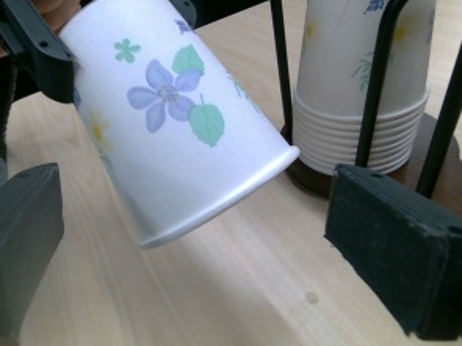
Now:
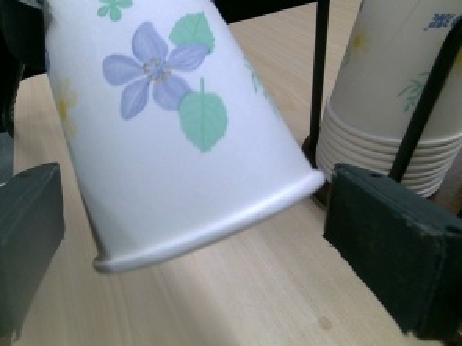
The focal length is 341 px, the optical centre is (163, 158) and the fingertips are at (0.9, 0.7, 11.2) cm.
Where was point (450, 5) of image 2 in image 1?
out of view
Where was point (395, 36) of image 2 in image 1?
[340, 22]
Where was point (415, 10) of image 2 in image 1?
out of view
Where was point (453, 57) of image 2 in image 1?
[390, 35]
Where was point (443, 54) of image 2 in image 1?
[381, 33]
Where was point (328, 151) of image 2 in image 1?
[302, 136]
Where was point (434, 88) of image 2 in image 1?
[380, 66]
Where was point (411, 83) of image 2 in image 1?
[361, 63]
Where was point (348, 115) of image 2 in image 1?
[314, 100]
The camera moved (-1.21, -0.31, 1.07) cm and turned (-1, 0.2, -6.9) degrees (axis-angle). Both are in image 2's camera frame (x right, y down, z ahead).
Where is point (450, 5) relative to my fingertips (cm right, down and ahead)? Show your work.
In image 1: out of view, so can't triangulate
Estimated depth ≈ 13.7 cm
Right of the camera = (x − centre x) × depth ÷ focal length = (450 − 163) × 13.7 ÷ 341 = 11.5 cm
Down from the camera = (y − centre y) × depth ÷ focal length = (5 − 158) × 13.7 ÷ 341 = -6.1 cm
Offset = (right, down, depth) − fingertips = (11.5, -6.1, 13.7) − (0.9, 0.7, 11.2) = (10.6, -6.8, 2.5) cm
Between the fingers? no
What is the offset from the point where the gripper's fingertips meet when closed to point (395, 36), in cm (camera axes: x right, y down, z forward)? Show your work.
In image 1: (340, 22)
Lens distortion: small
With the camera's turn undone = (340, 22) rotated by (1, -0.2, 6.9) degrees = (355, 38)
Disparity in x = 355 − 395 = -40 px
Pixels from centre = 355 − 163 = 192 px
Depth = (focal length × move right − pixels from centre × move ahead) ÷ disparity = (341 × (-1.21) − 192 × 1.07) ÷ (-40) = (-412.61 − 205.44) ÷ (-40) = -618.05 ÷ (-40) = 15.5 cm
Right of the camera ≈ 10.7 cm
Down from the camera ≈ -5.6 cm
Offset = (right, down, depth) − fingertips = (10.7, -5.6, 15.5) − (0.9, 0.7, 11.2) = (9.8, -6.3, 4.3) cm
Between the fingers? no
